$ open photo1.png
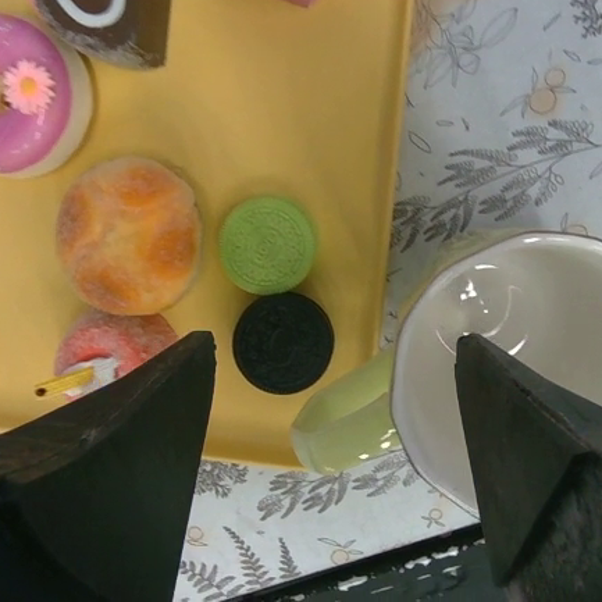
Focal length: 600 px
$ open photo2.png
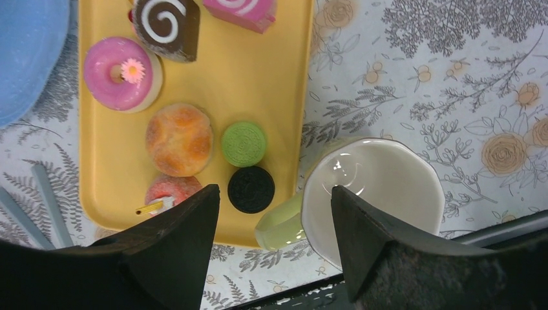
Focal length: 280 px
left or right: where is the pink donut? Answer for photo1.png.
left
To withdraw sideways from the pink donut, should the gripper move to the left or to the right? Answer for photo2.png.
right
